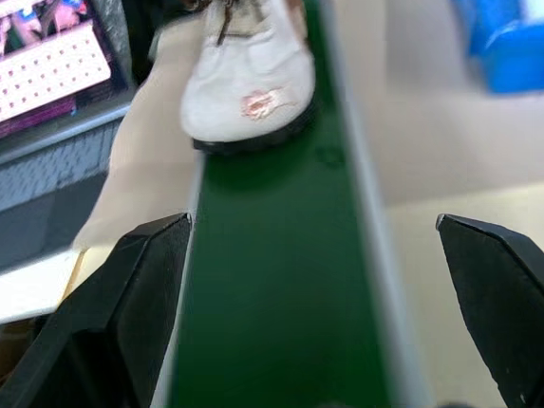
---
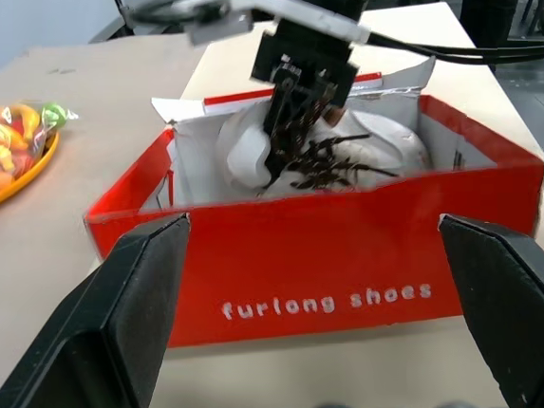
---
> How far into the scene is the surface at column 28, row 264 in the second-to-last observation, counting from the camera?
372 millimetres.
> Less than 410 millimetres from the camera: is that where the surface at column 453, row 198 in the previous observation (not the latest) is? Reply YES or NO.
YES.
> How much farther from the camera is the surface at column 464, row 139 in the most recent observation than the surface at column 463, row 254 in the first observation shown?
119 millimetres.
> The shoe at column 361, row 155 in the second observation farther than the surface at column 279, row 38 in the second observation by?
35 millimetres.
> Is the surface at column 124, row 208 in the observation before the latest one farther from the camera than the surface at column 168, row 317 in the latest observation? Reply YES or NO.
YES.
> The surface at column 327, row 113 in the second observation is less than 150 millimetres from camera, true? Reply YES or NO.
NO.
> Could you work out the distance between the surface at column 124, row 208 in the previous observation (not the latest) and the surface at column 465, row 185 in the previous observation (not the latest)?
247 millimetres.
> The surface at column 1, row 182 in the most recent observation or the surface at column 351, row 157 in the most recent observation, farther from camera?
The surface at column 1, row 182 in the most recent observation.
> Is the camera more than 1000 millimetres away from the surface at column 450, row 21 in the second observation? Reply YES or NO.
NO.
